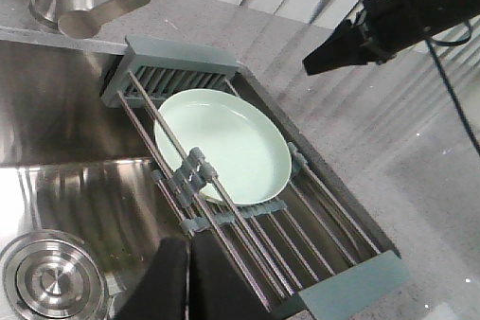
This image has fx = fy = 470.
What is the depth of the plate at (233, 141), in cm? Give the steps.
Real size ≈ 17.6 cm
Edges: (185, 91), (280, 190)
Apparent size = √((280 - 185)² + (190 - 91)²) = 137 px
Distance = focal length · real size / apparent size = 470 · 17.6 / 137 = 60.4 cm
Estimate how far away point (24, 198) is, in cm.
57.3
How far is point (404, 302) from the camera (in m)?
0.472
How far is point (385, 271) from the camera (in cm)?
48.9
